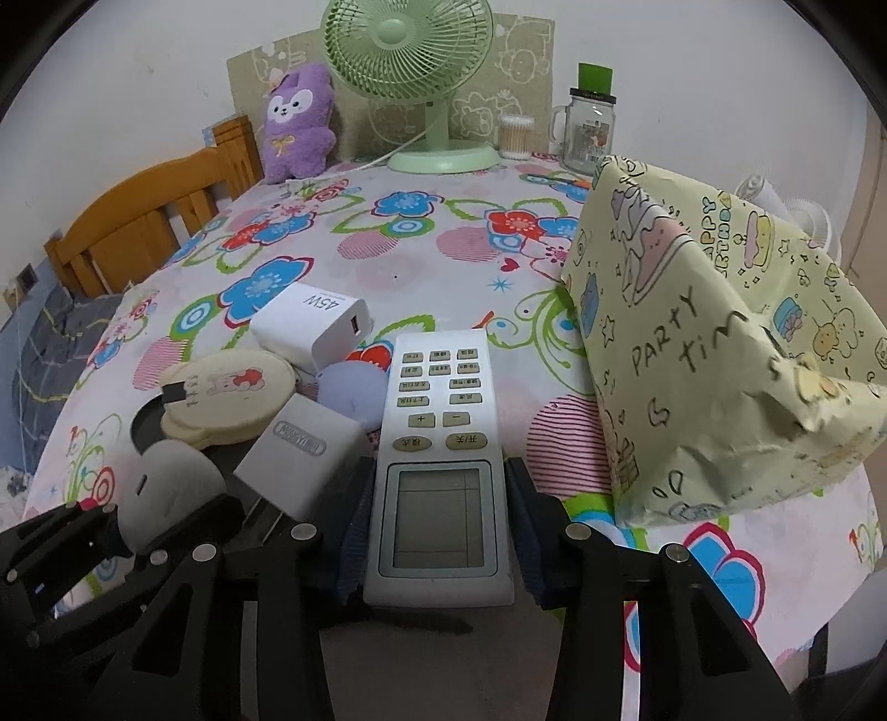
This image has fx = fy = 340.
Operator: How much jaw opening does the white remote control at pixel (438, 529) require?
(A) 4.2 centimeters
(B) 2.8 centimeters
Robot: A
